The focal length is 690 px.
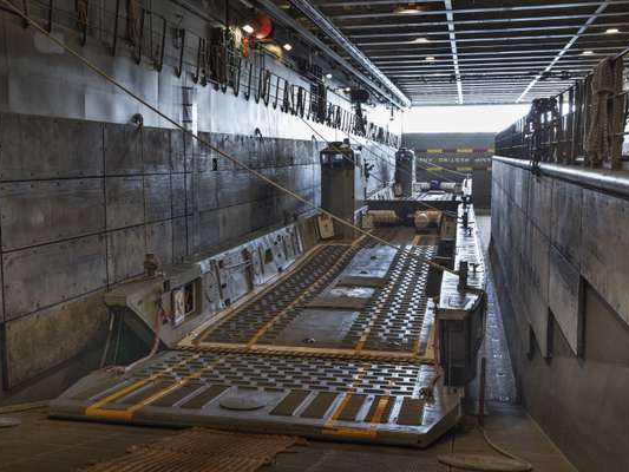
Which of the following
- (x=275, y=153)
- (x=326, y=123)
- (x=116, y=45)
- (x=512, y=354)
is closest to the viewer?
(x=116, y=45)

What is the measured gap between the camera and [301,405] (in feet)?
18.6

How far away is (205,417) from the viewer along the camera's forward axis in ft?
17.7

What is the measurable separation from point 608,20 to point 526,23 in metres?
1.94

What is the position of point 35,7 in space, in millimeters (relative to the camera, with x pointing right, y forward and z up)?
(-2669, 6581, 2188)

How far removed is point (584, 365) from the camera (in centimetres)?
543

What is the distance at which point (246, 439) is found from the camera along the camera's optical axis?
16.8 feet

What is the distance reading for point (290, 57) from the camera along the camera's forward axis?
17.1 meters

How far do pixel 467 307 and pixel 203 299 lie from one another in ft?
11.7

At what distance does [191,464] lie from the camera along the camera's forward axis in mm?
4443

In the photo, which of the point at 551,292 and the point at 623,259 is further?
the point at 551,292

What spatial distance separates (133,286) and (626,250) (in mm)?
5081

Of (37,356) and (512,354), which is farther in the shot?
(512,354)

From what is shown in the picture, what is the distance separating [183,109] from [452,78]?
19771 millimetres

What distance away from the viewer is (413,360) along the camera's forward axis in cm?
695

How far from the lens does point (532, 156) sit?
11.5m

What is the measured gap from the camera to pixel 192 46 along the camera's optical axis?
10.7 m

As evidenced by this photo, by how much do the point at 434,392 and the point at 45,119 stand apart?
444 centimetres

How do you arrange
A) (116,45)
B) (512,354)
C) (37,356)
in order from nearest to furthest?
(37,356) → (116,45) → (512,354)

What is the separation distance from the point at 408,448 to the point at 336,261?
26.7 ft

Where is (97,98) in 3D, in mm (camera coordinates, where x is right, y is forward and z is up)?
(-2431, 7692, 1539)

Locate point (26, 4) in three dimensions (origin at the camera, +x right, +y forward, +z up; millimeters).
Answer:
(-2652, 6323, 2136)

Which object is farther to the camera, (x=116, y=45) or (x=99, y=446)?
(x=116, y=45)
